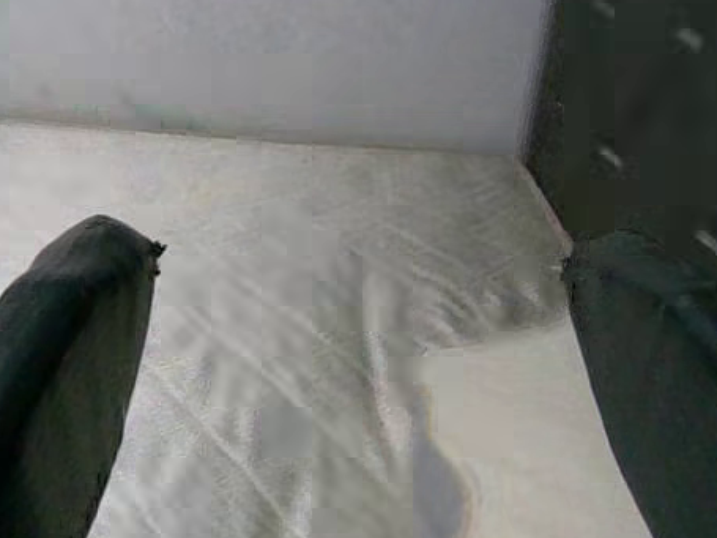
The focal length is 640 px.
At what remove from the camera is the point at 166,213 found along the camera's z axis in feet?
3.238

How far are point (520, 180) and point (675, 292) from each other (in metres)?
1.153

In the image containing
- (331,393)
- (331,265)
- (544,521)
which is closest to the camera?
(544,521)

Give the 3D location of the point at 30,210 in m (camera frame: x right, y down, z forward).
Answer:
(-0.513, -0.091, 0.961)

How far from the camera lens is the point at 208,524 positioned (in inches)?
21.22

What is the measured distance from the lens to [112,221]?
0.091m

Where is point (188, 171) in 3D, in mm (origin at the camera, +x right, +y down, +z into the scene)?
(-309, -178, 1130)

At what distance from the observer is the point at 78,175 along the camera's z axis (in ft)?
3.550

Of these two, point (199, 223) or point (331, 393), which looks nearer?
point (331, 393)

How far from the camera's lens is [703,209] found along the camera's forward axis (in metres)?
0.662

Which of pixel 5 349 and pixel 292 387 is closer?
pixel 5 349

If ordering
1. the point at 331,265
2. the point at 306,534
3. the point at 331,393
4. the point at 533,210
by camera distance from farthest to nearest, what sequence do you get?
1. the point at 533,210
2. the point at 331,265
3. the point at 331,393
4. the point at 306,534

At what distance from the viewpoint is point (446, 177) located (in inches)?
46.73

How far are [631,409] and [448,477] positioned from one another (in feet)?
1.331

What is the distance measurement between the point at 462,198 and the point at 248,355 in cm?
54.5

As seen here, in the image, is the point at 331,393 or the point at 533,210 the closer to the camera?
the point at 331,393

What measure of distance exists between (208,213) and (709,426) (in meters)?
0.972

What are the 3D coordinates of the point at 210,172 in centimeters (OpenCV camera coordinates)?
(-26.8, -17.4, 113.1)

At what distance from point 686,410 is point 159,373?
0.665 meters

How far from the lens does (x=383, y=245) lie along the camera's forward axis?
3.135 ft

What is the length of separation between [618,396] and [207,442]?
56.8 cm

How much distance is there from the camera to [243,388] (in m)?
0.677

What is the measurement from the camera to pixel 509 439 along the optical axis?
1.519ft
